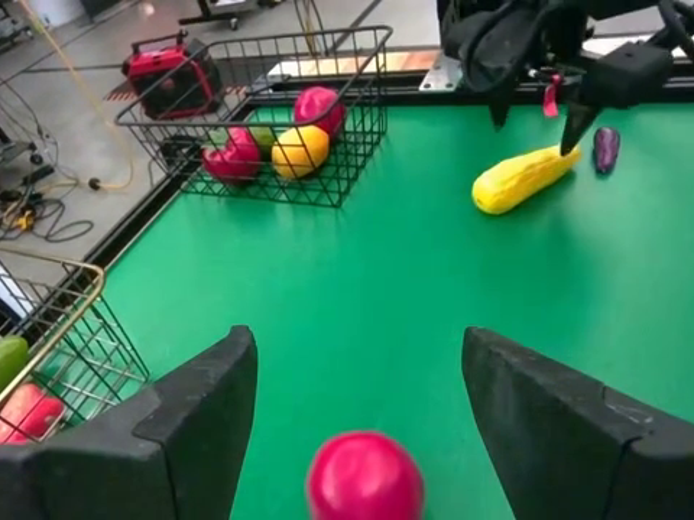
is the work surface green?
Yes, it's green
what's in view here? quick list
Two wire baskets with toy produce, a yellow corn-like piece, a small purple eggplant-like piece, a round pink-red piece, black grippers and a red and black machine on the floor.
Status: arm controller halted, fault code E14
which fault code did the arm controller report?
E14
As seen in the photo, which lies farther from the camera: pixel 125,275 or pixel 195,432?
pixel 125,275
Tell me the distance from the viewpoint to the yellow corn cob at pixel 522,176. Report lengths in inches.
17.5 inches
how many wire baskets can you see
Two
